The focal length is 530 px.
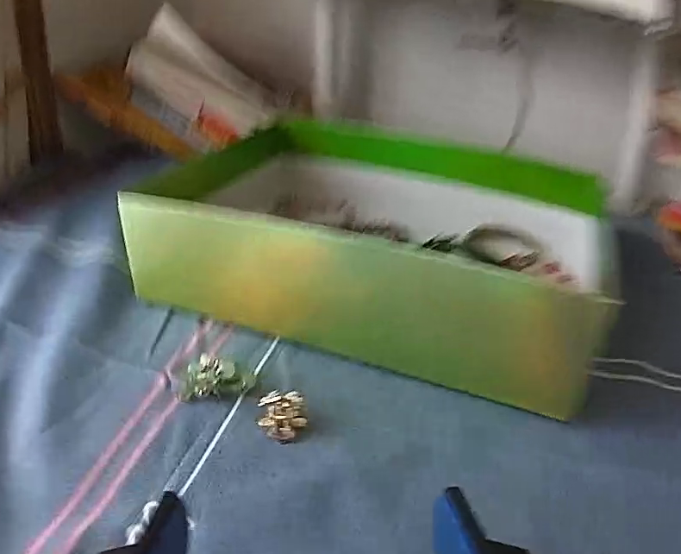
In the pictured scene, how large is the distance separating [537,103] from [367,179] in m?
0.278

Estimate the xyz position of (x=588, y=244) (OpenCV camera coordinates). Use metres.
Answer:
(0.184, -0.030, 0.366)

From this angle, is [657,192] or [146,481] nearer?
[146,481]

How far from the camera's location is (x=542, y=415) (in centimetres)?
25.1

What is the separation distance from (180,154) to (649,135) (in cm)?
50.7

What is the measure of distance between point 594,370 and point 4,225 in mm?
520

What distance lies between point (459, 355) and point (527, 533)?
0.093m

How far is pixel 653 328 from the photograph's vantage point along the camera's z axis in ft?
1.057

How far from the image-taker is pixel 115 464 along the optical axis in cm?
21.6

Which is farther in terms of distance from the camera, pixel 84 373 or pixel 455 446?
pixel 84 373

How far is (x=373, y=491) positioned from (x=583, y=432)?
115 mm

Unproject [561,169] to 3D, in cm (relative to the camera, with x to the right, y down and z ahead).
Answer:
(16.8, -8.7, 37.9)

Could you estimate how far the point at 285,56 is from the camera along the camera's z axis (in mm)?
638

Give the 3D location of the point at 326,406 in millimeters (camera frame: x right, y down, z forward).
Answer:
(-7, 64, 256)

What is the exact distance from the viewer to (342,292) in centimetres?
26.5

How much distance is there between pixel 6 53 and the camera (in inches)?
17.21

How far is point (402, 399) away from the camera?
0.260 m

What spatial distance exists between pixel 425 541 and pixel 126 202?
24.5 centimetres

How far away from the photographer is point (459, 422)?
0.247m

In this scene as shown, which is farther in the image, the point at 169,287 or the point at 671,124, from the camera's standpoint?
the point at 671,124

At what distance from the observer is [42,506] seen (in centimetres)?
19.0

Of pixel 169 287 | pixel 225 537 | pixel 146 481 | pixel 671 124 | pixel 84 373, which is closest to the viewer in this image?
pixel 225 537

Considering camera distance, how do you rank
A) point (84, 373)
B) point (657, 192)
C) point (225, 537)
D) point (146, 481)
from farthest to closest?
point (657, 192)
point (84, 373)
point (146, 481)
point (225, 537)
